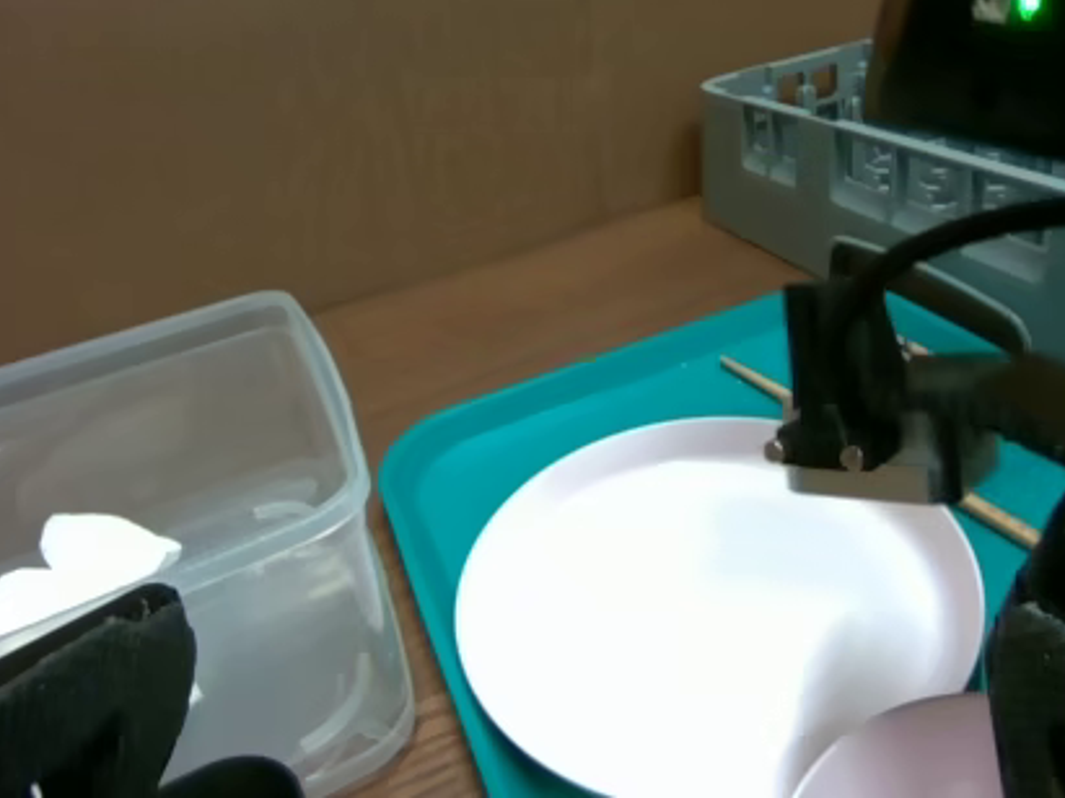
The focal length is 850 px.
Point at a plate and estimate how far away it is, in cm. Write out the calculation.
Location: (708, 615)
Edge pixels: (457, 607), (983, 607)
Span in pixels = 983 - 457 = 526 px
Physical span: about 18.2 cm
Depth = focal length * physical span / span in pixels = 850 * 18.2 / 526 = 29.4 cm
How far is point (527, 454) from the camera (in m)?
0.417
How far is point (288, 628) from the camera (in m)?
0.238
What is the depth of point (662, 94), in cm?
65.7
